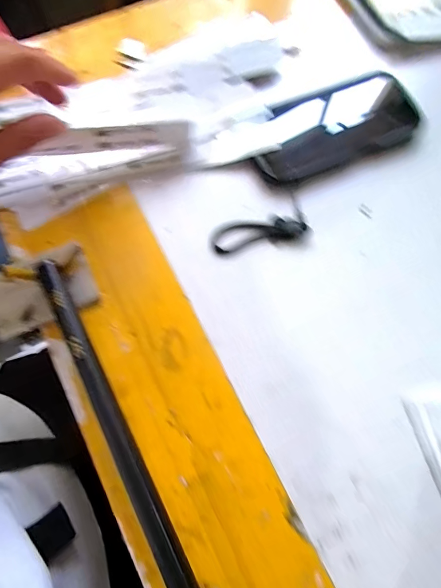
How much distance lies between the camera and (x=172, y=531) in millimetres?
242

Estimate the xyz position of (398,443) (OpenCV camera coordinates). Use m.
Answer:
(0.132, 0.111, 0.260)

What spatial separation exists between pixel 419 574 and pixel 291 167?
32.2 centimetres

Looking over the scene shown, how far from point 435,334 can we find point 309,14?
0.373 metres

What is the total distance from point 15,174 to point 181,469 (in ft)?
0.930

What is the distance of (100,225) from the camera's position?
0.975ft

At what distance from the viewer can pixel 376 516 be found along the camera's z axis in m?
0.247

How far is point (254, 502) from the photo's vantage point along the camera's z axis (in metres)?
0.248

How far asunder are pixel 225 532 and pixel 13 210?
0.306 m

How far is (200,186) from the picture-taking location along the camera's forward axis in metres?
0.316

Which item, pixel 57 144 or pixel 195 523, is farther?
pixel 57 144

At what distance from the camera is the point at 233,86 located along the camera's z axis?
1.131 ft

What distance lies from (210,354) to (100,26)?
0.369 metres

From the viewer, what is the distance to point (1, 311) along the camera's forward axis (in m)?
0.276

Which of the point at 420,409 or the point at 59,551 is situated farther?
the point at 59,551

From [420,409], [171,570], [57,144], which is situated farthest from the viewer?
[57,144]

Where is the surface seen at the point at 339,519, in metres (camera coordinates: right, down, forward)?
(0.083, 0.158, 0.246)

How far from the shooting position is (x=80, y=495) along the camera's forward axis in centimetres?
34.1

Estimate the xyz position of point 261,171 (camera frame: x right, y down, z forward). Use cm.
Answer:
(3.7, -11.1, 31.8)

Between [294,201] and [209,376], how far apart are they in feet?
0.551

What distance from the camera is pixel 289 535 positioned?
242mm

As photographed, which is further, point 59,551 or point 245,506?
point 59,551

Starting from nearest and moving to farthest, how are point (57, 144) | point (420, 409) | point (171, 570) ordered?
1. point (171, 570)
2. point (420, 409)
3. point (57, 144)
